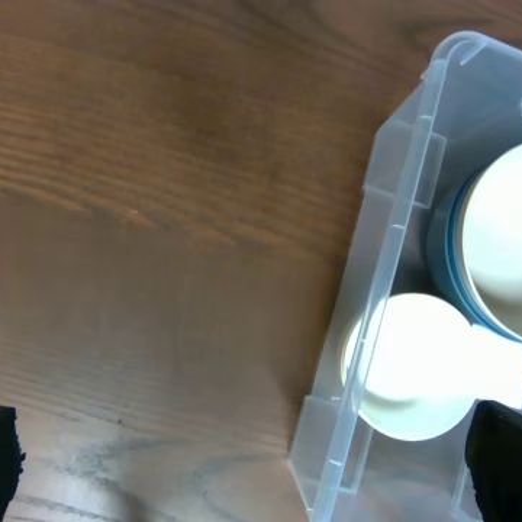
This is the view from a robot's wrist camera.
The planar move that aligns the end effector with the container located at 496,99 is 21.9 cm to the right and 2.3 cm up.
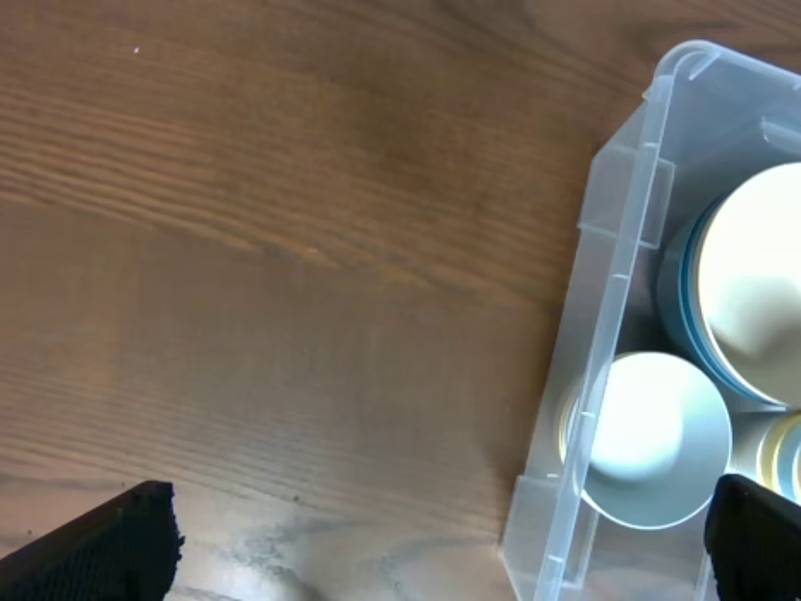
The planar move that aligns the end effector with the container located at 733,117 is 21.4 cm to the right and 2.3 cm up.
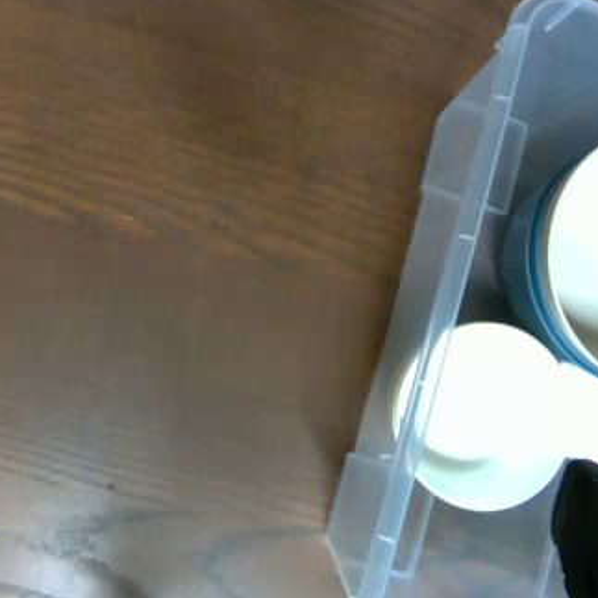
The planar move that aligns the end effector with the container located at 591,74 is 21.9 cm to the right and 2.3 cm up.
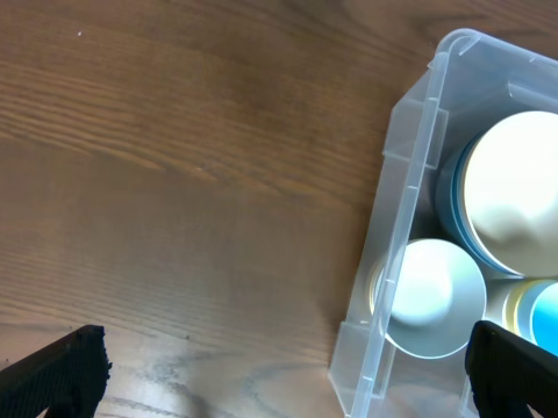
The planar move that aligns the end effector with the container located at 489,80 is 22.0 cm to the right and 2.2 cm up.
